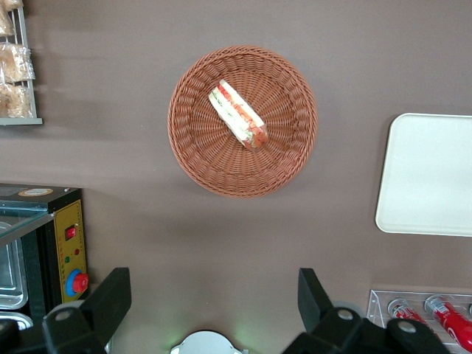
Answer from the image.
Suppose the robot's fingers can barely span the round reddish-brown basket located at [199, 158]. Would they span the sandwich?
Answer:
Yes
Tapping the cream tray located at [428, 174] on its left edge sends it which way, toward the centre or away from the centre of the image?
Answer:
Away from the centre
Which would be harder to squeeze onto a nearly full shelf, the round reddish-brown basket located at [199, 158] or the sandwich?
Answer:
The round reddish-brown basket
